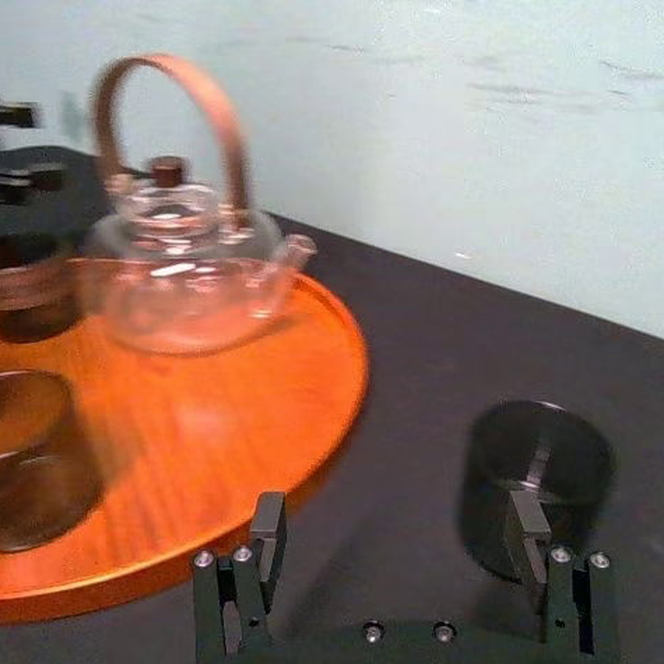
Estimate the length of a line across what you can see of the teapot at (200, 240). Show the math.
Real size ≈ 17.3 cm
Edge pixels: (192, 352), (212, 79)
Size in pixels = √((212 − 192)² + (352 − 79)²) = 274 px
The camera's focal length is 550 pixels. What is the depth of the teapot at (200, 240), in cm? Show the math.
Depth = focal length × real size ÷ size in pixels = 550 × 17.3 ÷ 274 = 34.7 cm
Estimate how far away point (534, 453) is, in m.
0.28
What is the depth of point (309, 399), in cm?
35.5
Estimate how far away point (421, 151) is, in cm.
49.1
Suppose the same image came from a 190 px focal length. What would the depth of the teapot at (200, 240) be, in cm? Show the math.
Depth = focal length × real size ÷ size in pixels = 190 × 17.3 ÷ 274 = 12.0 cm
